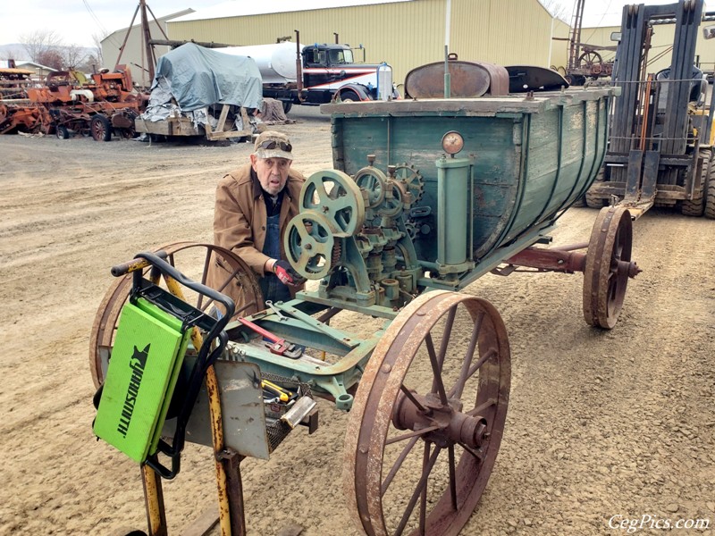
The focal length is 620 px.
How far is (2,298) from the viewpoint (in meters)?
5.40

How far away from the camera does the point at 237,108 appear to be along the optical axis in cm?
1670

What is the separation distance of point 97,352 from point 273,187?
133 cm

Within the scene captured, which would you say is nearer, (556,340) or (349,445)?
(349,445)

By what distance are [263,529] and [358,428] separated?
2.97ft

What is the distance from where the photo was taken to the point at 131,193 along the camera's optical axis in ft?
32.7

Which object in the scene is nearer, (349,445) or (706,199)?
(349,445)

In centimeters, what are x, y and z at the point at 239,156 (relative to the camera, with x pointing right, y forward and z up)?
(-263, 1384, 247)

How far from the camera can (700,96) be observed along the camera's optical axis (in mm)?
8242

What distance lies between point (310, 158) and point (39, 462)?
10579 millimetres

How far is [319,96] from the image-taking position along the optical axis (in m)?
22.8

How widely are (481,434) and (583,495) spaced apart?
2.60 feet

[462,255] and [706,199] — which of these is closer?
[462,255]

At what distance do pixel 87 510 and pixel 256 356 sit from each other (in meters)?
1.07

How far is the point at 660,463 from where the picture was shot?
3.12 m

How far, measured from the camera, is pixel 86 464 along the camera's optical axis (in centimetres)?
312

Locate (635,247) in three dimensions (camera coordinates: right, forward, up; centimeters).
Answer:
(317, 709, 24)

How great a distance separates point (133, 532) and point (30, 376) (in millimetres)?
2162

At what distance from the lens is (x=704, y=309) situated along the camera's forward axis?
509 cm

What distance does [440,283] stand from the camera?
3.43 m

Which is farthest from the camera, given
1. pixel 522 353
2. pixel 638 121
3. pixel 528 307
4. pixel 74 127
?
pixel 74 127

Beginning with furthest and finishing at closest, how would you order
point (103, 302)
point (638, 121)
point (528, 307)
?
point (638, 121), point (528, 307), point (103, 302)

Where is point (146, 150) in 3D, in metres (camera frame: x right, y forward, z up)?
(-5.05, 14.86, 2.81)
